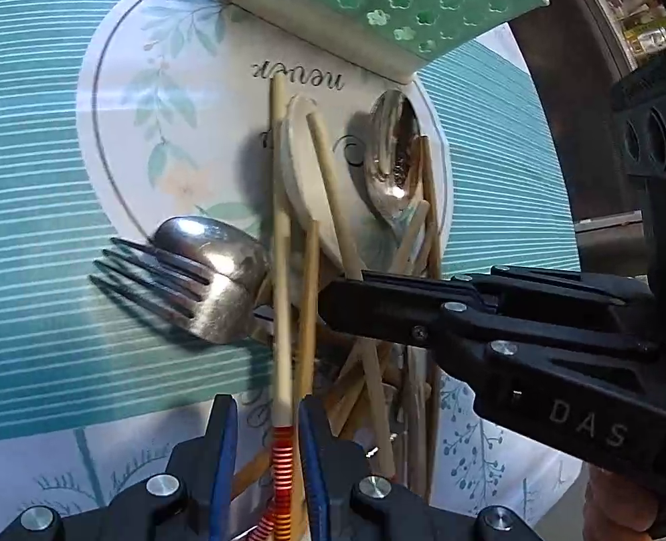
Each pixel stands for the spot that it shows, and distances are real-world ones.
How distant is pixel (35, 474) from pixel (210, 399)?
2.7 inches.
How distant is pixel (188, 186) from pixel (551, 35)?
32.6 inches.
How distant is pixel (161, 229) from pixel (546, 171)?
13.7 inches.
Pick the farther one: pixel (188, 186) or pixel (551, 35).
Pixel (551, 35).
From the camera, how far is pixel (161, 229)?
5.1 inches.
